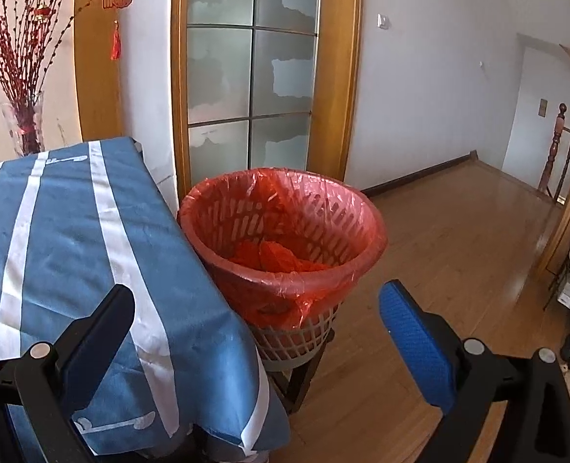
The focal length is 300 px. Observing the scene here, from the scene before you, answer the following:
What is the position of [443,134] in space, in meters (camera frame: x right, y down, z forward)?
(1.512, -0.859, 2.451)

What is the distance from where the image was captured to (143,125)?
3.242ft

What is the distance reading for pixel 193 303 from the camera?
247 millimetres

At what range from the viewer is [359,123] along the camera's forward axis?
66.49 inches

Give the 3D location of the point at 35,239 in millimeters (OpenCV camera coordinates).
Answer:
(-301, 19, 276)

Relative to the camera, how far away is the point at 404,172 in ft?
7.486

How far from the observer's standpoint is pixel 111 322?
84 mm

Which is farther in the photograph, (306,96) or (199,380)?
(306,96)

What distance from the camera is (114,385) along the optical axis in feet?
0.630

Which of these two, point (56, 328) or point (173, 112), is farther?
point (173, 112)

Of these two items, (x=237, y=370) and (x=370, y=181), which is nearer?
(x=237, y=370)

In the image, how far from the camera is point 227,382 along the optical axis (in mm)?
277

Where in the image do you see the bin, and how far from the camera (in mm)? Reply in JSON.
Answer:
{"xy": [283, 224], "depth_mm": 556}

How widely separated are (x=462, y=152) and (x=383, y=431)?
3.123 metres

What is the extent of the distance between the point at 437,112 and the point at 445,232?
43.78 inches

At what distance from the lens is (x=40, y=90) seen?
49.6 centimetres

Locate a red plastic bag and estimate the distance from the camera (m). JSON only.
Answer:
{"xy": [361, 224], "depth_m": 0.445}

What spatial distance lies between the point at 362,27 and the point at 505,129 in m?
4.252

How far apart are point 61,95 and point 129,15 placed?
0.367 m
